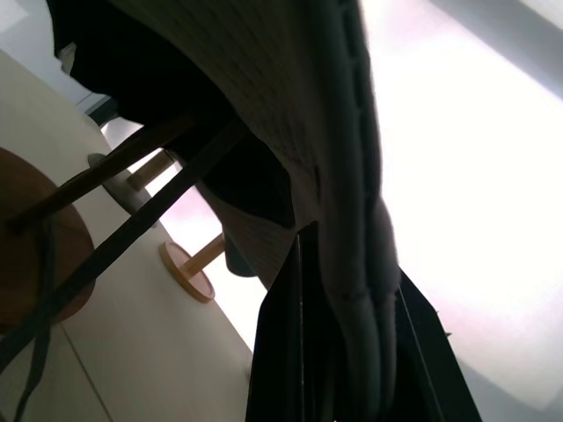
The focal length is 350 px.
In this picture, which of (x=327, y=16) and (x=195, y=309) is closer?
(x=327, y=16)

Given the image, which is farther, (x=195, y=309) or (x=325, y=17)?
(x=195, y=309)

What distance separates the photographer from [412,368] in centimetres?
6.0

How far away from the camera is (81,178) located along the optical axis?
192 millimetres

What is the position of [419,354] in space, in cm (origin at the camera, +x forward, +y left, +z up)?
(6.1, -2.5, -2.6)

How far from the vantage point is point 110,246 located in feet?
0.533

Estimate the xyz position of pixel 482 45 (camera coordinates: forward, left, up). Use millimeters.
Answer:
(646, -387, 312)

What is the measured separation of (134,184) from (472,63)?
660 millimetres

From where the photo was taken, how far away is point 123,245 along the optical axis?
163 millimetres

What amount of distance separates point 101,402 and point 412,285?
24.8cm

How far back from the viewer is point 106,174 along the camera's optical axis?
0.188 meters

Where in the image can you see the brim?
(343,177)

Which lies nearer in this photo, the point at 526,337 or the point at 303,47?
the point at 303,47

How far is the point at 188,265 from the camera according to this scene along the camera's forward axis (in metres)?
0.569

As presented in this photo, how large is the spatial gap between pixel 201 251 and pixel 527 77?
26.30 inches

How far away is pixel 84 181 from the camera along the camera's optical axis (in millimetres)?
191

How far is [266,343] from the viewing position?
0.204ft
